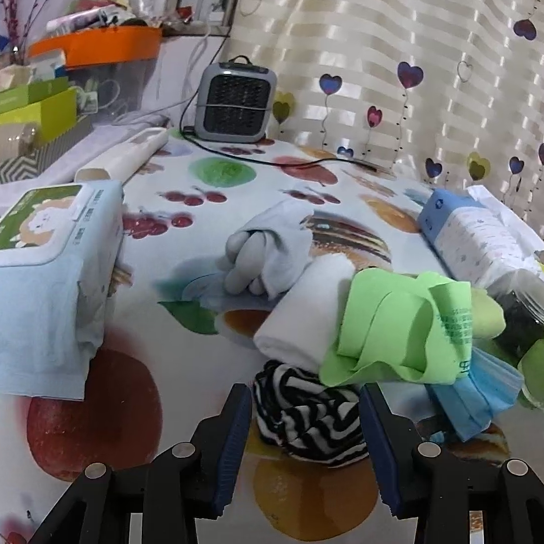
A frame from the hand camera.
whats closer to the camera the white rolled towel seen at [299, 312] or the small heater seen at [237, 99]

The white rolled towel is the nearer one.

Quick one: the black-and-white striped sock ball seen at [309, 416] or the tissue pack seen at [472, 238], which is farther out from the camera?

I think the tissue pack.

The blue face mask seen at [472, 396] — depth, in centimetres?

Roughly 15.8 cm from the viewpoint.

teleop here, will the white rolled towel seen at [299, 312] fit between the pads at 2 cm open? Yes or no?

No.

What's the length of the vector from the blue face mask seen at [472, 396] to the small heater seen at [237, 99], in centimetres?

I'd say 47.1 cm.

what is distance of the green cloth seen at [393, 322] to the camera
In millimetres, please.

Somewhere near 161 mm.

